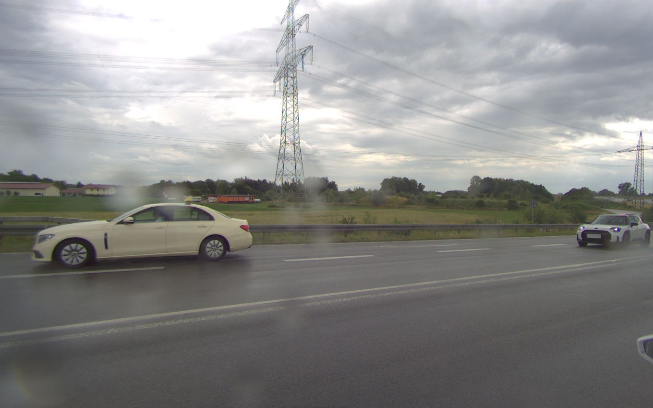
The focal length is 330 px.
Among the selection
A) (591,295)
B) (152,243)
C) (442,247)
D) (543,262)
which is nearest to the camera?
(591,295)

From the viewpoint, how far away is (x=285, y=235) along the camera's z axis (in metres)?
9.75

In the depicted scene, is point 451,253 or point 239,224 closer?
point 239,224

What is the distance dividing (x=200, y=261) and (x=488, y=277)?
676cm

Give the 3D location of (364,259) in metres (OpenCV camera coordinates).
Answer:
(0.96, 1.40, 9.15)

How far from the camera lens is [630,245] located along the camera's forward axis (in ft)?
46.9

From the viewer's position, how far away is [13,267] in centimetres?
714

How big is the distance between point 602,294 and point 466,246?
715cm

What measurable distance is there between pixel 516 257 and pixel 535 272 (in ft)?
9.15

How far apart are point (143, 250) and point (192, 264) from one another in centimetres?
114

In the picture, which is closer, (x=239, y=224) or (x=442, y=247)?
(x=239, y=224)

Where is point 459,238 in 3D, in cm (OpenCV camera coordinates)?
(641, 150, 1650)

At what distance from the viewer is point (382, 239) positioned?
52.2 ft

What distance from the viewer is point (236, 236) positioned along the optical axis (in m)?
9.00

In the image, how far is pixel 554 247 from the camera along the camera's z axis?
13.2m

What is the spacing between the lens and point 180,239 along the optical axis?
8308mm

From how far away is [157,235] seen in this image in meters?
8.03

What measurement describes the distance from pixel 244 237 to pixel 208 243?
0.91 meters

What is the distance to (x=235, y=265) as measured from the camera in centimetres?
897

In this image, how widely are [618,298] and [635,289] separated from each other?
4.19 ft

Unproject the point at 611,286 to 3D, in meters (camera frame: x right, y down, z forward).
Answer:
(5.57, 1.51, 6.60)

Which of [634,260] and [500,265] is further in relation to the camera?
[634,260]

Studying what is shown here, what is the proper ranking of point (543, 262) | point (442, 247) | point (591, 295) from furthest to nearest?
point (442, 247)
point (543, 262)
point (591, 295)
